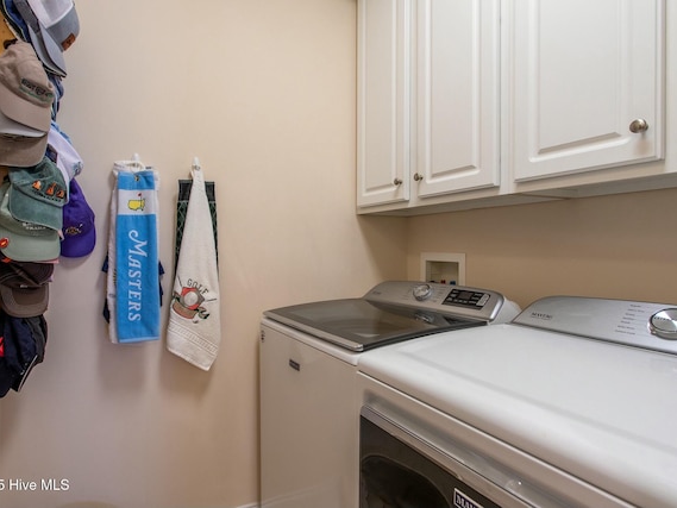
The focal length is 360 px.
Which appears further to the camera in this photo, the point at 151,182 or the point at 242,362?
the point at 242,362

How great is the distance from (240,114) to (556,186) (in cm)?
120

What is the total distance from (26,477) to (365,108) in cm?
189

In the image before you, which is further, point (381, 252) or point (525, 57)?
point (381, 252)

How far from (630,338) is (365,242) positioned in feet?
3.66

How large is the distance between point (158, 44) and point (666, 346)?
182 centimetres

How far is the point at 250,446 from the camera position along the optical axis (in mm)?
1550

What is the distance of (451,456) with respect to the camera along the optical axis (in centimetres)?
62

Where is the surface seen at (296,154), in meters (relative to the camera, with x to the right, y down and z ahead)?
(-0.19, -0.45, 1.62)

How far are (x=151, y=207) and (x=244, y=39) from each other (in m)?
0.80

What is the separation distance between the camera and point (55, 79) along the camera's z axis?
3.73 ft

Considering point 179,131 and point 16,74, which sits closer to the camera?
point 16,74

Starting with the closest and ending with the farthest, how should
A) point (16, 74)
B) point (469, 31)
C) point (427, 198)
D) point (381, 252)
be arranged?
point (16, 74)
point (469, 31)
point (427, 198)
point (381, 252)

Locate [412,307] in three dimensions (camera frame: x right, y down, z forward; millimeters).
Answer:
(292, 212, 1433)

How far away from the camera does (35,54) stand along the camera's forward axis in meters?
1.00

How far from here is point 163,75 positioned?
1.38 m

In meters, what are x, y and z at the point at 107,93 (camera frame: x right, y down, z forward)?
(-0.83, -0.58, 1.30)

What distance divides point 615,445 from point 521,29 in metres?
1.04

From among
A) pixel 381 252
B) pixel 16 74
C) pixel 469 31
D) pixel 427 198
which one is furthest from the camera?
pixel 381 252

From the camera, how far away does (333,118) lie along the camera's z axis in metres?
1.69

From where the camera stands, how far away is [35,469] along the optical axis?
1.24 meters

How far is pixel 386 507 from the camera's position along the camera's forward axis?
0.80 metres

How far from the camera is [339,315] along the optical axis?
1.29 m
